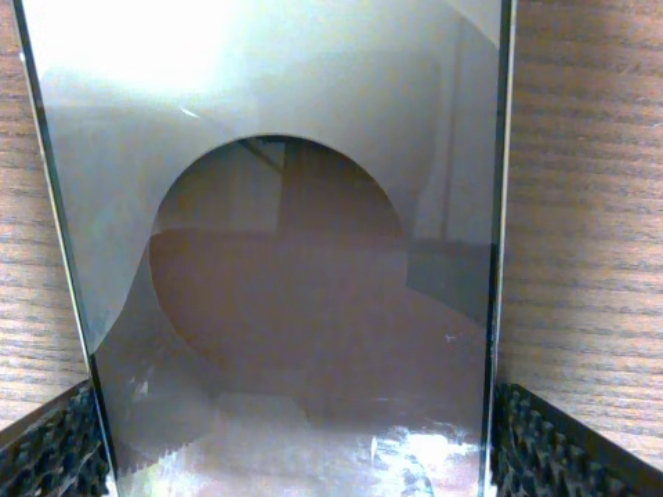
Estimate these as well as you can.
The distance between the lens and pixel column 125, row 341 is 8.3 cm.
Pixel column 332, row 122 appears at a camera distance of 7.3 cm.
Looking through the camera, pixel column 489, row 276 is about 8.2 cm away.
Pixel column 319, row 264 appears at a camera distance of 8.0 cm.
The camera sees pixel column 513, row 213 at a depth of 8.7 cm.
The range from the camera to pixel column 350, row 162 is 7.5 cm.
